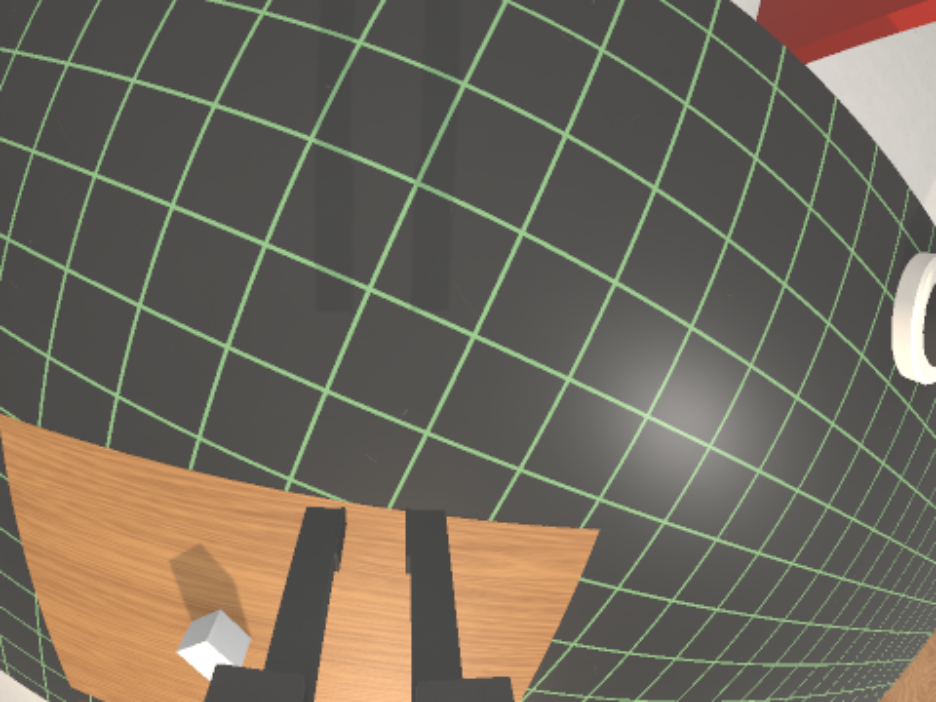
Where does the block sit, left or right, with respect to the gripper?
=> I'm going with left.
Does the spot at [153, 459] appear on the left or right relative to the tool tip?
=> Left, no doubt.
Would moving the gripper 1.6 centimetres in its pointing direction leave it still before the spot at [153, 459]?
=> yes
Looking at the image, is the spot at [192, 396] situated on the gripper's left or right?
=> Left, I think.
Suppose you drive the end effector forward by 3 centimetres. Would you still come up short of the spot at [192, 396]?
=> yes
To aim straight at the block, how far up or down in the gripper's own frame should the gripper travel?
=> Target offset 9.8 centimetres down.
